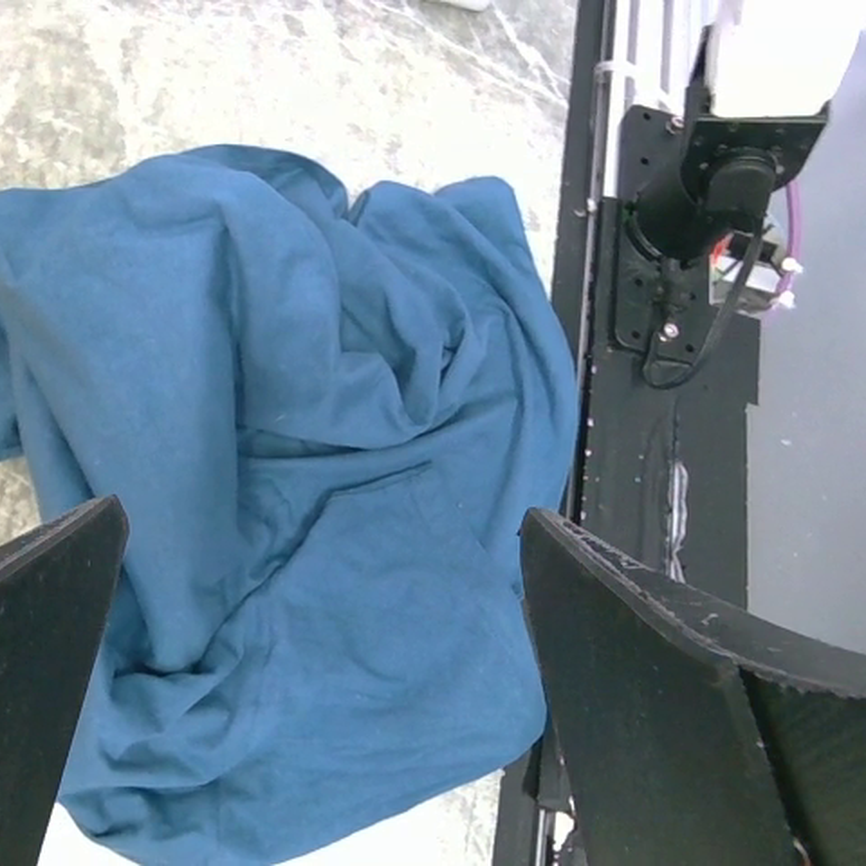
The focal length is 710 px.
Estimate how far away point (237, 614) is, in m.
0.367
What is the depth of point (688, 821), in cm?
7.6
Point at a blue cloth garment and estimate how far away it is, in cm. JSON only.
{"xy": [316, 388], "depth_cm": 36.2}
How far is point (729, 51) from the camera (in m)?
0.336
